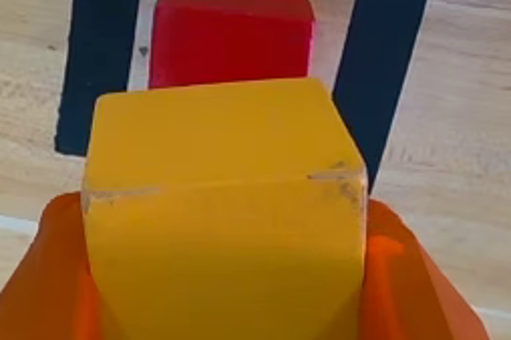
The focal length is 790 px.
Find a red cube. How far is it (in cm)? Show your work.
Pixel: (218, 31)
Opposite edges: (153, 33), (310, 33)
Span in the image = 310 − 153 = 157 px
Physical span ≈ 3.9 cm
Distance = focal length × physical span ÷ span in the image = 790 × 3.9 ÷ 157 = 19.6 cm
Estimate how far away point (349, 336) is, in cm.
12.2
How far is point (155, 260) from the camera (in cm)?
11.4
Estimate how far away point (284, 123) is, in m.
0.122
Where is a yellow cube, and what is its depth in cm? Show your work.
Pixel: (222, 192)
Opposite edges: (89, 256), (364, 236)
Span in the image = √((364 − 89)² + (256 − 236)²) = 276 px
Physical span ≈ 4.0 cm
Distance = focal length × physical span ÷ span in the image = 790 × 4.0 ÷ 276 = 11.4 cm
